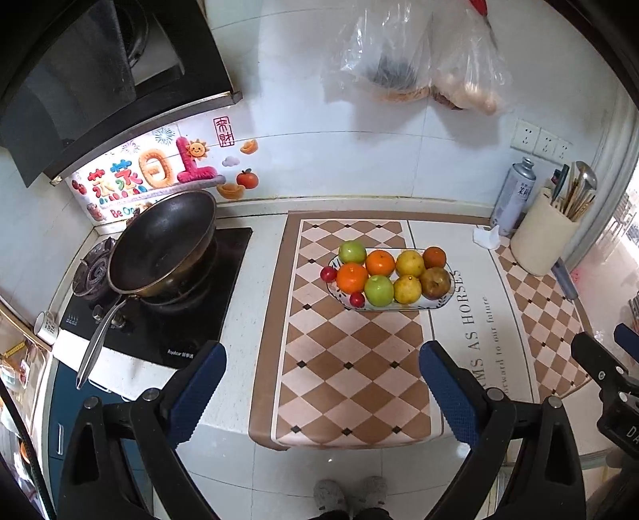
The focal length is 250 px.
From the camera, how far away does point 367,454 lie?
2.838 feet

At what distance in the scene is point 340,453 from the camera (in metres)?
0.879

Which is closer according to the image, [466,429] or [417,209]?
[466,429]

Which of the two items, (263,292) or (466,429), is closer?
(466,429)

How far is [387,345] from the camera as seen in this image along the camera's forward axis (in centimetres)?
42.3

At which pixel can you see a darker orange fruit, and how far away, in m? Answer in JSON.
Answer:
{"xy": [434, 257], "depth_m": 0.464}

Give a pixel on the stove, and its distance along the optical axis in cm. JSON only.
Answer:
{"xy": [192, 320], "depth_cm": 47.1}

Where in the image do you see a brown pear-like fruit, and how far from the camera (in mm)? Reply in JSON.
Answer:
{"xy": [435, 282], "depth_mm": 426}

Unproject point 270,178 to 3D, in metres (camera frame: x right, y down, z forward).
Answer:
(-0.133, -0.241, 0.595)

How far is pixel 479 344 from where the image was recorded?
0.402m

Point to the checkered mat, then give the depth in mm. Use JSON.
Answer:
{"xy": [352, 368], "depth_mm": 403}

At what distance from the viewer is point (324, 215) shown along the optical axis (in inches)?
25.85

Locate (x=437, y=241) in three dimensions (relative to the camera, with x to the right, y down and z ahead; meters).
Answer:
(0.295, -0.077, 0.575)

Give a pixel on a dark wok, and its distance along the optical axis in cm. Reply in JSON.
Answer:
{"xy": [164, 244], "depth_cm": 53.3}

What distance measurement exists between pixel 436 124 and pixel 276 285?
0.518 m

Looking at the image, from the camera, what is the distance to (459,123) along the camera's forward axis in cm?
42.9

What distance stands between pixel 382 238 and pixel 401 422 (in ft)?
1.368

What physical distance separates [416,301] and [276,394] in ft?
1.042

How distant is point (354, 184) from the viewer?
23.80 inches

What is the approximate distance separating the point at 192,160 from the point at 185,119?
121mm

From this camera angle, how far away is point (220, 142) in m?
0.503

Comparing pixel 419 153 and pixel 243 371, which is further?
pixel 419 153
